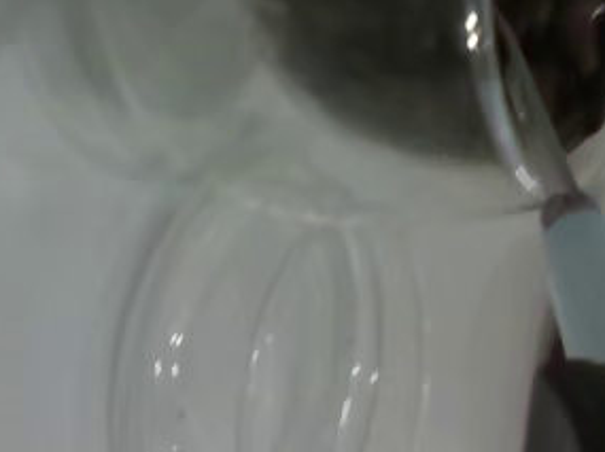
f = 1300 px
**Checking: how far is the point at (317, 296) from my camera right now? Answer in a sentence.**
The camera is separated from the point at (317, 296) by 29.9 cm.

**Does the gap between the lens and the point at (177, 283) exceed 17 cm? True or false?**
true

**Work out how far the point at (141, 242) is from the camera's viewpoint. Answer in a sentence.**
The point at (141, 242) sits 24.3 cm from the camera.

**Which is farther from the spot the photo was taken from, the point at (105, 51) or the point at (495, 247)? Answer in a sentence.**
Between the point at (105, 51) and the point at (495, 247), the object deeper in the scene is the point at (495, 247).

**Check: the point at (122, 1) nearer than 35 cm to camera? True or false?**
true

